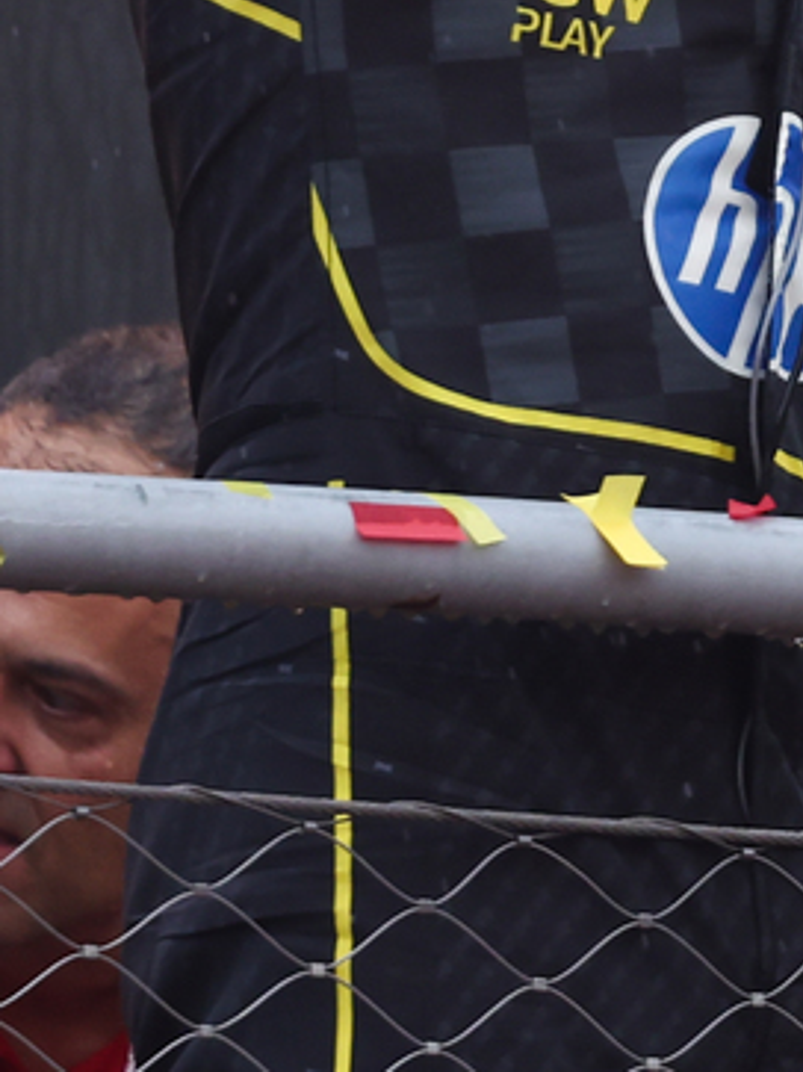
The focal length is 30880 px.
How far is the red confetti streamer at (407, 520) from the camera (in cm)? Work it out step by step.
Edges: (353, 521), (460, 525)
Physical size ~ 3.9 cm
Size in the image = sqrt((460 - 353)**2 + (525 - 521)**2) = 107 px
Depth = focal length * physical size / size in the image = 30880 * 3.9 / 107 = 1125.5 cm
